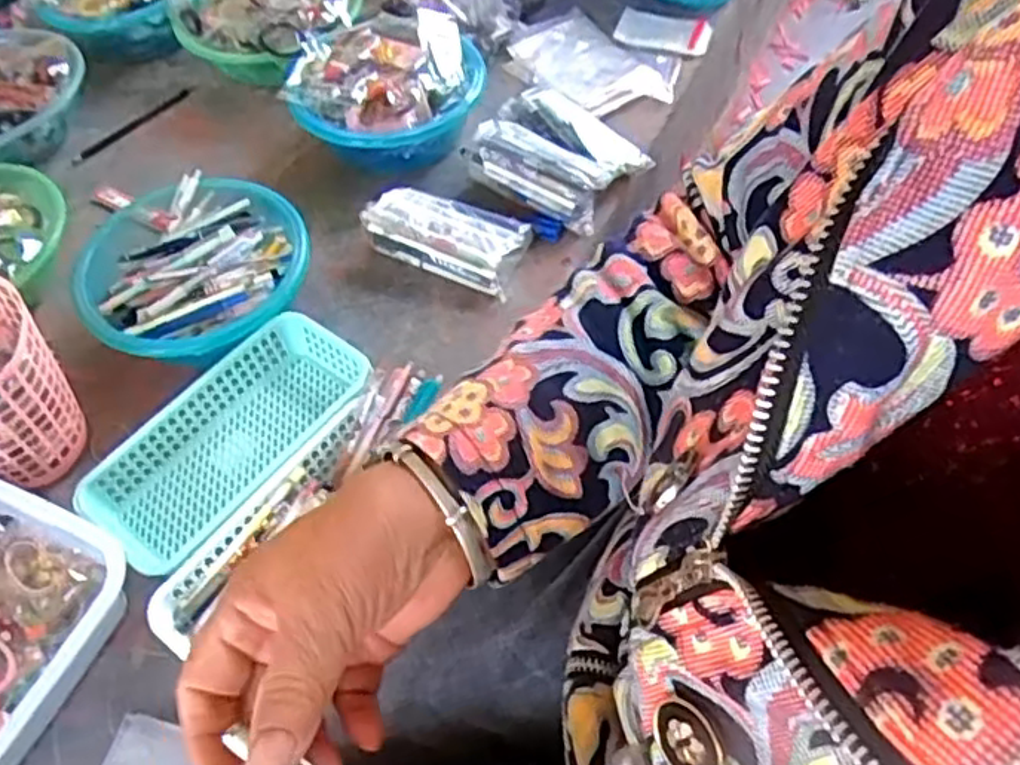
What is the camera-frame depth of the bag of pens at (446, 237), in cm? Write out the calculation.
Edge pixels: (364, 208), (514, 262)
Real span parallel to the image plane: about 17.2 cm
Span in the image = sqrt((514 - 364)^2 + (262 - 208)^2) = 159 px
Focal length: about 830 px
Depth = focal length * real span / span in the image = 830 * 17.2 / 159 = 89.8 cm
